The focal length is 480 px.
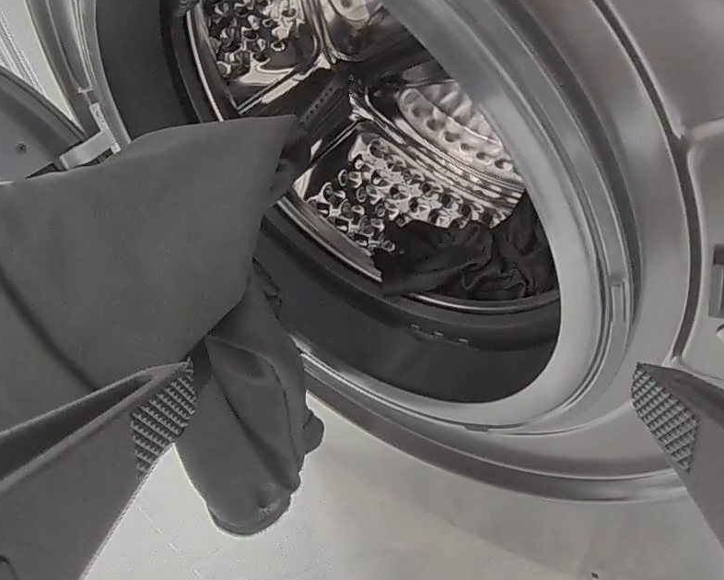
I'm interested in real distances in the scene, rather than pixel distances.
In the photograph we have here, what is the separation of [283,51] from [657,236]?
1.637 feet

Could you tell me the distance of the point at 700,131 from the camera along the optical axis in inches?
3.17

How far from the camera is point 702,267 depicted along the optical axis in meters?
0.105

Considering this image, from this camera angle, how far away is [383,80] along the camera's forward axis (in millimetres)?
518

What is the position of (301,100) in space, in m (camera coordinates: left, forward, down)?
(0.069, 0.494, -0.203)

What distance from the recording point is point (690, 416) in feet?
0.271

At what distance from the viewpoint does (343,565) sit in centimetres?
56.5

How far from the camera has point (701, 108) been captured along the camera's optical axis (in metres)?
0.076

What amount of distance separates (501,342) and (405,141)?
1.114ft

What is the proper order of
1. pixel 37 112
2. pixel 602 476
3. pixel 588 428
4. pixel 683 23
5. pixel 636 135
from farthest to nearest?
pixel 37 112 → pixel 602 476 → pixel 588 428 → pixel 636 135 → pixel 683 23

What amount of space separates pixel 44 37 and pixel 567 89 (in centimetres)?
34.8

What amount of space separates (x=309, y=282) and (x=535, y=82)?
304 millimetres

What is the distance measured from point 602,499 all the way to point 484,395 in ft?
0.289

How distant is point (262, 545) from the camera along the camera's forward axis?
2.031ft

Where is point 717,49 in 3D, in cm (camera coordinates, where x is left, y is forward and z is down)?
(-6.5, 6.5, -3.9)

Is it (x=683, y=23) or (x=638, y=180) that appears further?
(x=638, y=180)

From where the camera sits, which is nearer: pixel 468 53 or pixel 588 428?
pixel 468 53

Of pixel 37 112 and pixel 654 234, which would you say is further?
pixel 37 112

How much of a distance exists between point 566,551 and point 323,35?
58.3 cm

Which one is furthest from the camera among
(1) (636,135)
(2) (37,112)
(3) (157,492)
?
(3) (157,492)

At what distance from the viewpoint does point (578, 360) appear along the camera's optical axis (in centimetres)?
16.1

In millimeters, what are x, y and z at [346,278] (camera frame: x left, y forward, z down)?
(12, 383, -9)

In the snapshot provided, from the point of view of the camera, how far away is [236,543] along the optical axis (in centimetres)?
63.3
